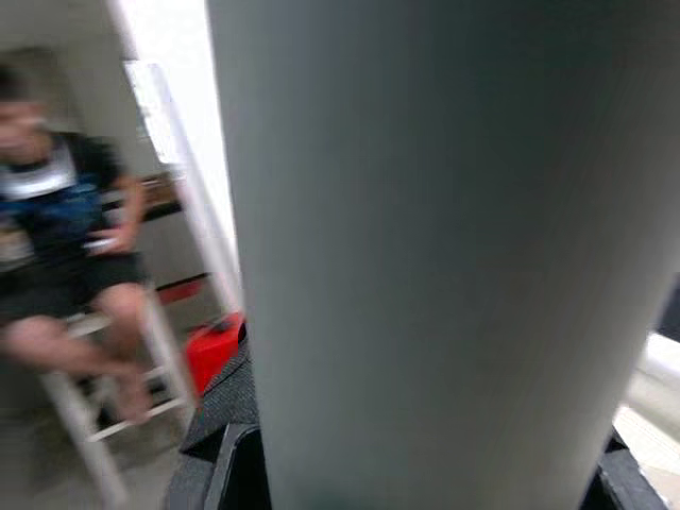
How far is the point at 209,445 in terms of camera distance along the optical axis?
0.07 m

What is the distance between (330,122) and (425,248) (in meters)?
0.02

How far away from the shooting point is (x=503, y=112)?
3.8 cm

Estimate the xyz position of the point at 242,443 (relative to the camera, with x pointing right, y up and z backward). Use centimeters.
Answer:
(-1.5, -2.9, -6.5)

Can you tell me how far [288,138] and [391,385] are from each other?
30 mm

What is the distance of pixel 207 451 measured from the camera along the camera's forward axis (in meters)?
0.07

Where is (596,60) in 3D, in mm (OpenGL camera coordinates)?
(22, 17, -37)

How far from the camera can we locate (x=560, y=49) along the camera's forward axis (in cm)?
3.7

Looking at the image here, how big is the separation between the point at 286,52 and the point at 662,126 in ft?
0.12

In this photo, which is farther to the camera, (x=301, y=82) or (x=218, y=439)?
(x=218, y=439)

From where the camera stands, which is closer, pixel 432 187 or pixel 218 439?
pixel 432 187

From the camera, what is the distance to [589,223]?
0.140ft

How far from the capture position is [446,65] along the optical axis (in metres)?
0.04

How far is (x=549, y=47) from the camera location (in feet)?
0.12

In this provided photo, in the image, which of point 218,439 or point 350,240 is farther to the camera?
point 218,439

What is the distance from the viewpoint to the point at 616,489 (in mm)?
61

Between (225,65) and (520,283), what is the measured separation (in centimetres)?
3.9
